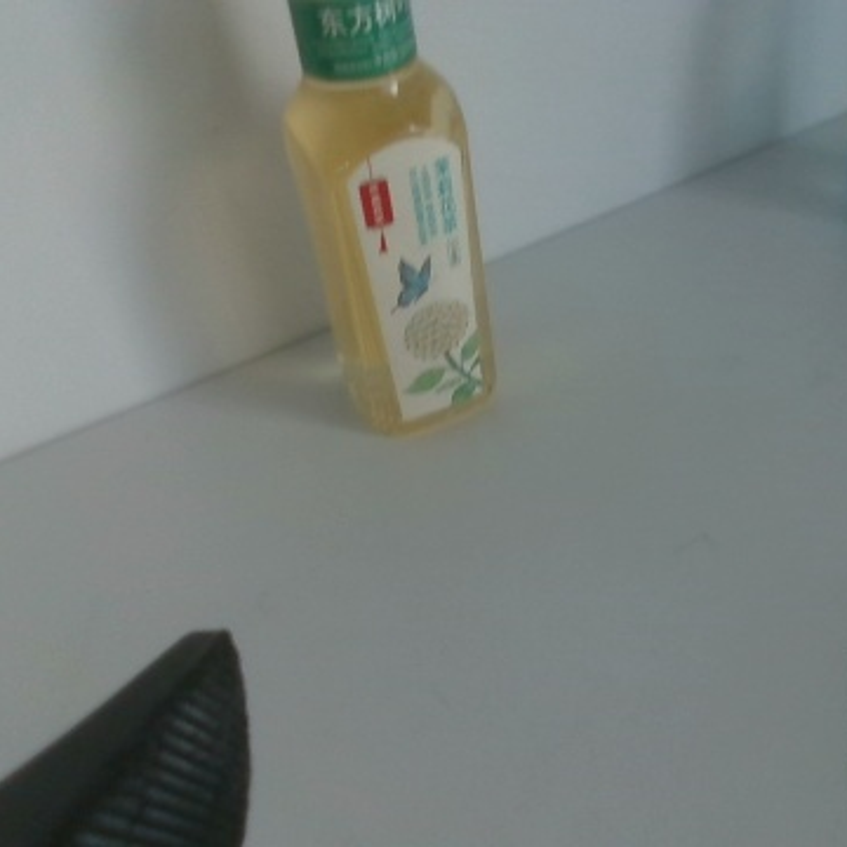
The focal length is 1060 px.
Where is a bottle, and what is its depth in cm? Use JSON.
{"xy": [372, 121], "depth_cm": 37.4}
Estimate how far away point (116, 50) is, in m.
0.404
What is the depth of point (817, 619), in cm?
37.0
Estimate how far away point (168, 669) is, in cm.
10.4
